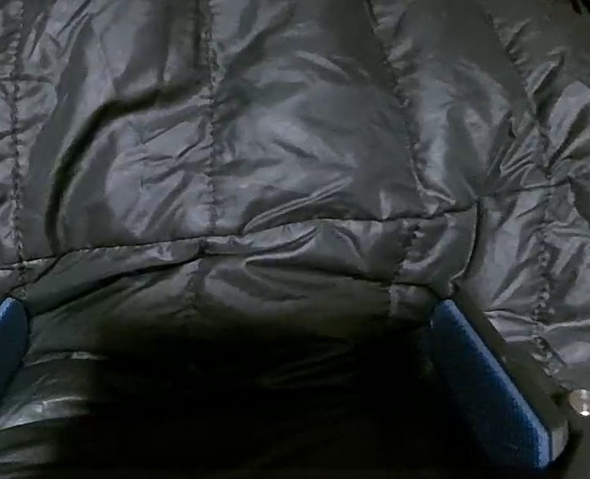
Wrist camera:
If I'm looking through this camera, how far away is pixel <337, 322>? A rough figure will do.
10 centimetres
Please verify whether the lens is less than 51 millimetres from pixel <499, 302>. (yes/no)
no
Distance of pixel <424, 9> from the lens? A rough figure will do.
12 centimetres
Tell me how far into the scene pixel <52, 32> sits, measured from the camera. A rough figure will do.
9 centimetres
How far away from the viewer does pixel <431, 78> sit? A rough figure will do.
11 centimetres
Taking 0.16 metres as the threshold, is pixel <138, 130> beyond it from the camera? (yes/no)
no
